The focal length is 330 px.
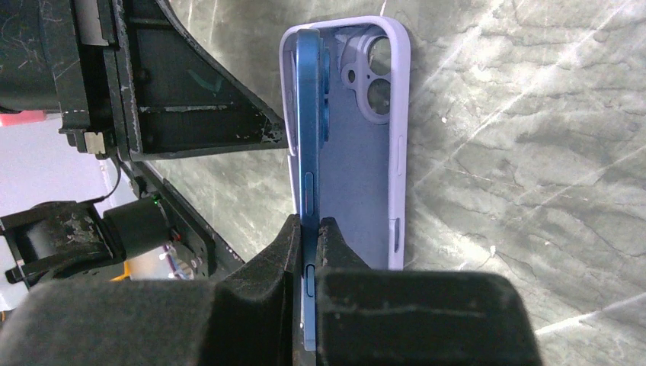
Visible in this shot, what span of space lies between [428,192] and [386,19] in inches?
3.01

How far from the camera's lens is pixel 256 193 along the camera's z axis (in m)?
0.26

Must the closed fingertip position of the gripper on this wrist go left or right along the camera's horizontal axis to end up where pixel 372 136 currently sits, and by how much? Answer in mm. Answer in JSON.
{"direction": "right", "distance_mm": 27}

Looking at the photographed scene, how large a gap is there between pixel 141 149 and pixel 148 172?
0.31 meters

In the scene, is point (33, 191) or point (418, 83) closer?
point (418, 83)

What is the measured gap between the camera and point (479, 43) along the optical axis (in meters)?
0.12

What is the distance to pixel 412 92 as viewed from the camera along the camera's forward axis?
14.3 cm

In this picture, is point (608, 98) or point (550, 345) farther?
point (550, 345)

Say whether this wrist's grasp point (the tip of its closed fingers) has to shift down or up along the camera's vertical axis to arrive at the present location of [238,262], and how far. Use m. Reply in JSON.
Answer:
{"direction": "down", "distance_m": 0.061}

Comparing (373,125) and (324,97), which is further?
(373,125)

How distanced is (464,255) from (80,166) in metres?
0.68

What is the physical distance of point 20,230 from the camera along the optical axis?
29.8cm

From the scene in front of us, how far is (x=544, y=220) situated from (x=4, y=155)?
69.3 cm

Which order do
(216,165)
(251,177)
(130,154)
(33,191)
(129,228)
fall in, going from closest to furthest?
(130,154)
(251,177)
(216,165)
(129,228)
(33,191)

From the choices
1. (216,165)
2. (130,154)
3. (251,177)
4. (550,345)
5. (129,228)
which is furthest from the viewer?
(129,228)

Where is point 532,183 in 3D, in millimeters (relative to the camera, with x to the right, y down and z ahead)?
(75, 1, 121)

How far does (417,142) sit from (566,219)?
6.4 centimetres

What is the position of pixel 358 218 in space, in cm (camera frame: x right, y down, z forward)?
(1.6, 2.0, 17.8)

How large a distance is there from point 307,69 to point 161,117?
0.10 meters

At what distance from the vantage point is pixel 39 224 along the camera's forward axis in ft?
1.01

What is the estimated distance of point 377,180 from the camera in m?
0.17

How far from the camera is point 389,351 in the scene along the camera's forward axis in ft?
0.10

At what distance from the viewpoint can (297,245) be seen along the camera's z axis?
0.11 m

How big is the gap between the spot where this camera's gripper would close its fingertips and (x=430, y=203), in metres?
0.05

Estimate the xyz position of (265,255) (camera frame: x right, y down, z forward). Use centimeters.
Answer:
(-1.8, 2.2, 9.6)

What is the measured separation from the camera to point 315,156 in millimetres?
115

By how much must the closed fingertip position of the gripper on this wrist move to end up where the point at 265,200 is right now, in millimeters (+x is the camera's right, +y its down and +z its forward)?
(-43, -4, 105)
